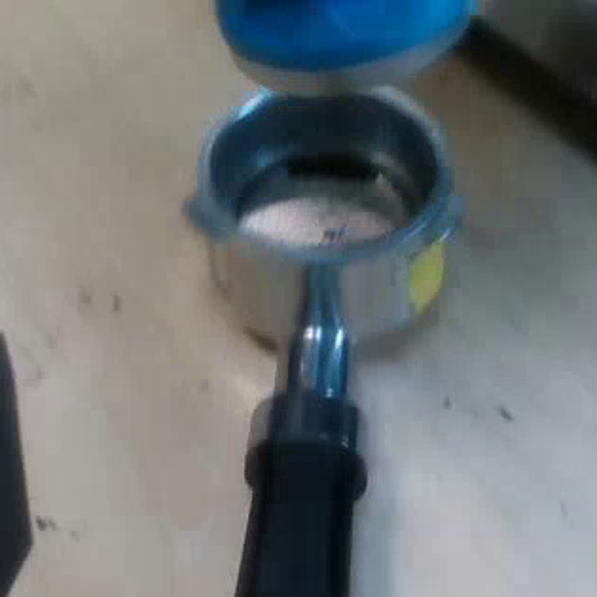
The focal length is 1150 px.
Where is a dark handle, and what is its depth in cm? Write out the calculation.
Pixel: (307, 484)
Endpoints: (248, 528), (349, 538)
Size in pixels = √((349 − 248)² + (538 − 528)²) = 101 px
Actual size ≈ 2.0 cm
Distance from the camera = focal length × actual size / size in pixels = 1150 × 2.0 / 101 = 22.8 cm
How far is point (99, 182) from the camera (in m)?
0.308
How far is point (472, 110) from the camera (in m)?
0.331
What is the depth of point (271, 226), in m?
0.294
